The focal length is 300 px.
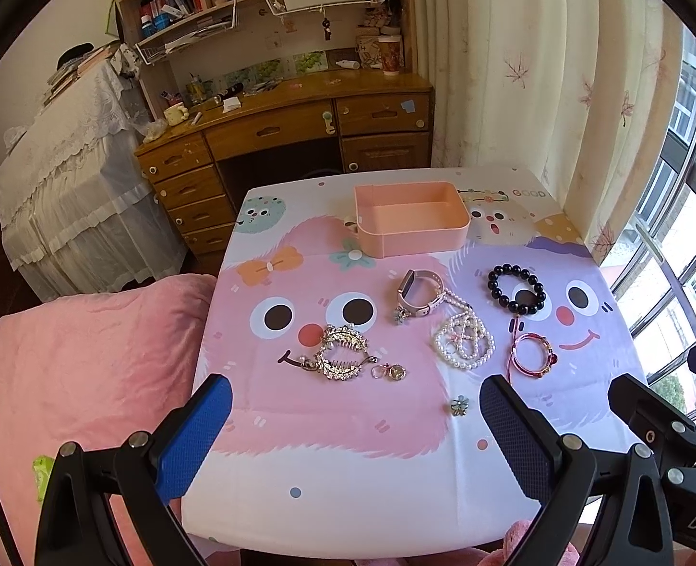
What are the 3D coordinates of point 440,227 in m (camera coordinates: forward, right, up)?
(0.478, 0.156, 0.095)

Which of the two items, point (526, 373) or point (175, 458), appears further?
point (526, 373)

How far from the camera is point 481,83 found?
49.6 cm

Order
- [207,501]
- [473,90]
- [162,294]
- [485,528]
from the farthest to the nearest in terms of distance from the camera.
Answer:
1. [162,294]
2. [473,90]
3. [207,501]
4. [485,528]

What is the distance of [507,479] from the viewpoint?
9.33 inches

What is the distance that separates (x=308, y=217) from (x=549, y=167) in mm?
516

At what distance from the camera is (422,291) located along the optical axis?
0.403 metres

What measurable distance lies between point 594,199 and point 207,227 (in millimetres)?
1410

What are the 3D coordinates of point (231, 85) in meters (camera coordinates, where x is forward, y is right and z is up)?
(1.181, -0.596, 1.015)

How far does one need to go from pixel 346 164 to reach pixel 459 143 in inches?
17.78

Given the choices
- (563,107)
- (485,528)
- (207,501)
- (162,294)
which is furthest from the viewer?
(162,294)

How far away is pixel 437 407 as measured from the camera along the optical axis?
0.304 metres

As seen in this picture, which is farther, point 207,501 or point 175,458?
point 207,501

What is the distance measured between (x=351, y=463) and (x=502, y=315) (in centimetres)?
27.1

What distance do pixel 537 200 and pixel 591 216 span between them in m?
0.137

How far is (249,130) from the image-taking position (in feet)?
3.043

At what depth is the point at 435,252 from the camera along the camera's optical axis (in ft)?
1.460

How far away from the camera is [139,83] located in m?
0.859

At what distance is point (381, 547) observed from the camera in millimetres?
214

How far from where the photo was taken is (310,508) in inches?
9.83

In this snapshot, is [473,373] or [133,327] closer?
[473,373]

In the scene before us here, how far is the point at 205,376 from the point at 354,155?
94.4 cm

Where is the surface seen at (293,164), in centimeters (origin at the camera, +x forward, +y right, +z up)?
(146.1, -28.9, 63.0)
